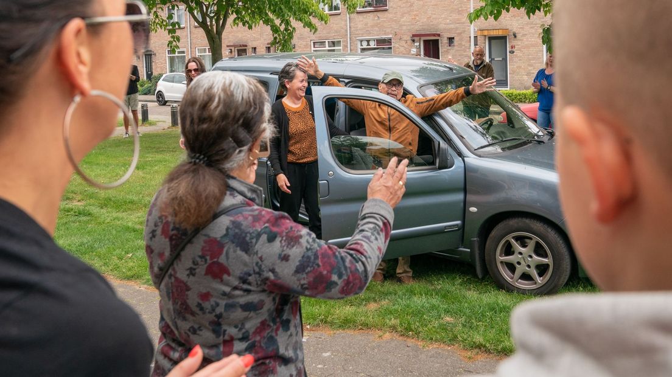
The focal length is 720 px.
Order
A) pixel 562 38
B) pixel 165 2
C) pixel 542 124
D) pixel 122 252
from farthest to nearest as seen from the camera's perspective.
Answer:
pixel 165 2 > pixel 542 124 > pixel 122 252 > pixel 562 38

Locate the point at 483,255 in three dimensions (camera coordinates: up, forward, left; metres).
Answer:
(-0.60, 6.40, -1.31)

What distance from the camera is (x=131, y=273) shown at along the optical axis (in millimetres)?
7160

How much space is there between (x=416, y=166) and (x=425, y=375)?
2031mm

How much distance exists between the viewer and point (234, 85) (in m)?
2.58

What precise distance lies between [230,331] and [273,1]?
662 inches

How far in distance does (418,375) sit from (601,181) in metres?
4.28

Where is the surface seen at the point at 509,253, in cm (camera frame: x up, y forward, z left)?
(-57, 628, -151)

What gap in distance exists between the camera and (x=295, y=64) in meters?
7.54

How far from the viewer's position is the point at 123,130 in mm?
20625

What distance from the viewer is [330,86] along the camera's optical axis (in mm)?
6430

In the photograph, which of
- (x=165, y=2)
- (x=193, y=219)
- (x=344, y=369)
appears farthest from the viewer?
(x=165, y=2)

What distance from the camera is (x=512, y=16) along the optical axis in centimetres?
3266

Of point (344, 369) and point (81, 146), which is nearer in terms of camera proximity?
point (81, 146)

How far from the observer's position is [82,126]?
48.3 inches

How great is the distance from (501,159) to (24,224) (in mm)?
5456

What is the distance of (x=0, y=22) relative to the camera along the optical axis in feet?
3.53

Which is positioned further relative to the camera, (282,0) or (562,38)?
(282,0)

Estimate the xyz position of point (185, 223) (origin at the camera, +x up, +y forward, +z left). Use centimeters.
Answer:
(-11, 234, 49)

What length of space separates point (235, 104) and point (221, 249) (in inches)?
21.7

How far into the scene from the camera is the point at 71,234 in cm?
870

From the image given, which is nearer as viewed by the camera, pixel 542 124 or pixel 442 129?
pixel 442 129

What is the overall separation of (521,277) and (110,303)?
553 cm
